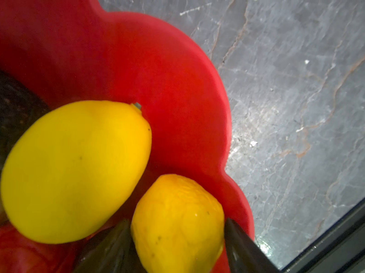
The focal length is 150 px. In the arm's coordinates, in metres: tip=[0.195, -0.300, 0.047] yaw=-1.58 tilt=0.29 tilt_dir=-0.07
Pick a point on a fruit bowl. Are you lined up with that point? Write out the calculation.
Fruit bowl: pixel (169, 90)
Going straight down, the gripper lands at: (176, 190)
Gap right in the picture ≈ -0.005 m
Gap up in the picture ≈ 0.077 m
Picture right, in the arm's axes = (cos(yaw), sin(yaw)) = (cos(-1.58), sin(-1.58)) = (-0.009, -1.000)
Picture up, in the arm's axes = (-sin(yaw), cos(yaw)) = (1.000, -0.009)
Move = gap right × picture right + gap up × picture up = -0.005 × (-0.009, -1.000) + 0.077 × (1.000, -0.009) = (0.077, 0.004) m
Goal = tip + move = (0.195, -0.300) + (0.077, 0.004) = (0.272, -0.296) m
Length of the move = √(0.077² + 0.004²) = 0.077 m
Lined up (within 0.02 m)? 0.077 ≥ 0.02, so no
